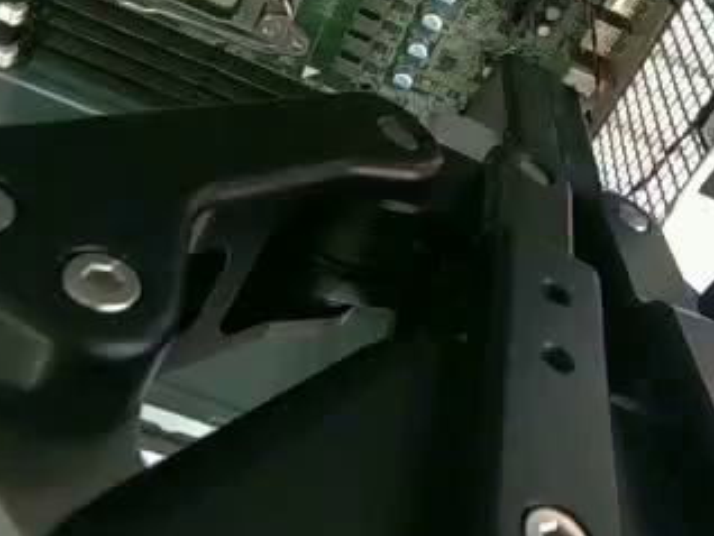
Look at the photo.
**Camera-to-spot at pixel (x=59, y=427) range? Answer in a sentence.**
Measured from the camera, the spot at pixel (x=59, y=427) is 7.8 centimeters away.

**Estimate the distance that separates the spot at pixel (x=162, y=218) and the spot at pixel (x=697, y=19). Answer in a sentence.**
A straight line from the spot at pixel (x=162, y=218) to the spot at pixel (x=697, y=19) would be 23.6 centimeters long.

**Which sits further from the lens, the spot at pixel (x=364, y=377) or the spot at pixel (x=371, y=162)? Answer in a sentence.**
Of the spot at pixel (x=371, y=162) and the spot at pixel (x=364, y=377), the more distant from the viewpoint is the spot at pixel (x=371, y=162).

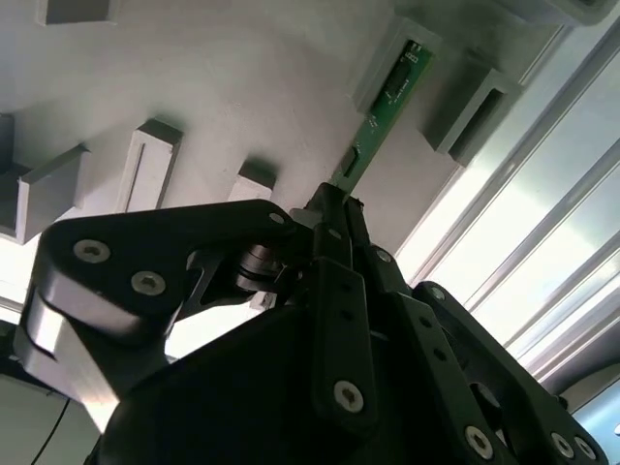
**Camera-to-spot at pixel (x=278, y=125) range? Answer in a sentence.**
Measured from the camera, the spot at pixel (x=278, y=125) is 17.2 centimeters away.

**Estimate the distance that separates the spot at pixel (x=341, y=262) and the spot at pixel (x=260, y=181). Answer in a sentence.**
A straight line from the spot at pixel (x=341, y=262) to the spot at pixel (x=260, y=181) would be 7.8 centimeters long.

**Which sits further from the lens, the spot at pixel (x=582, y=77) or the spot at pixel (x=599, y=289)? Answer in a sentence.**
Of the spot at pixel (x=599, y=289) and the spot at pixel (x=582, y=77), the more distant from the viewpoint is the spot at pixel (x=599, y=289).

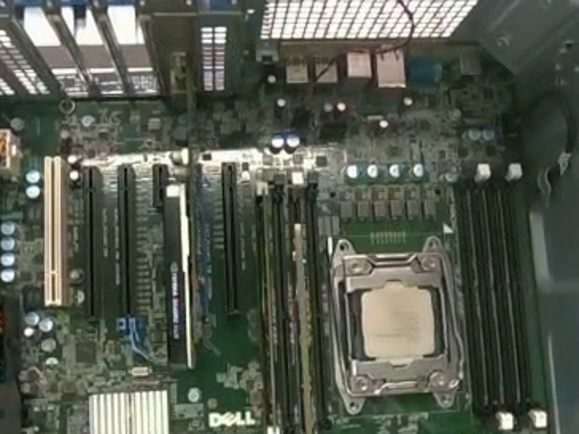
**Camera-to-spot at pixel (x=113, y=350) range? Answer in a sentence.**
Measured from the camera, the spot at pixel (x=113, y=350) is 35.9 centimeters away.

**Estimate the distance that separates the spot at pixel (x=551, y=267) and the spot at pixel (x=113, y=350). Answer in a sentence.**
A straight line from the spot at pixel (x=551, y=267) to the spot at pixel (x=113, y=350) would be 26.5 centimeters long.

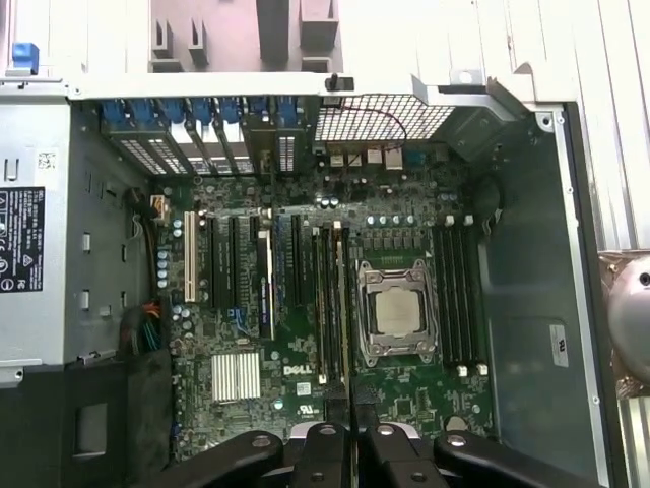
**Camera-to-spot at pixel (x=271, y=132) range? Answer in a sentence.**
Measured from the camera, the spot at pixel (x=271, y=132) is 30.5 centimeters away.

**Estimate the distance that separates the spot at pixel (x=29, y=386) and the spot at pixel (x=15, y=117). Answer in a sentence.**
A straight line from the spot at pixel (x=29, y=386) to the spot at pixel (x=15, y=117) would be 16.4 centimeters long.

